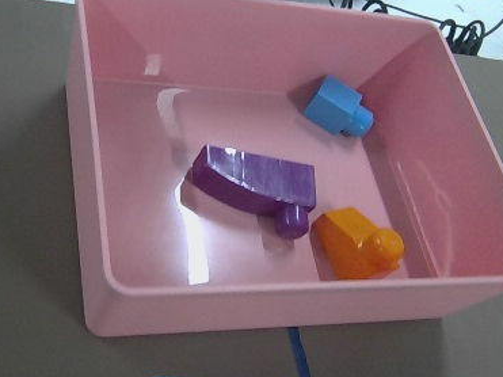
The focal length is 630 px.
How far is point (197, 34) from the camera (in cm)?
51.7
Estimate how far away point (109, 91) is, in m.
0.538
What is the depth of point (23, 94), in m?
0.514
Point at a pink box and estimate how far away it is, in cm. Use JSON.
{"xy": [179, 71], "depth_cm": 55.0}
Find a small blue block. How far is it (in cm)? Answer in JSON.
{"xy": [335, 109], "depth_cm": 57.0}
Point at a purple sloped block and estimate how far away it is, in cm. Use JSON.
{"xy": [254, 183], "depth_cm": 49.4}
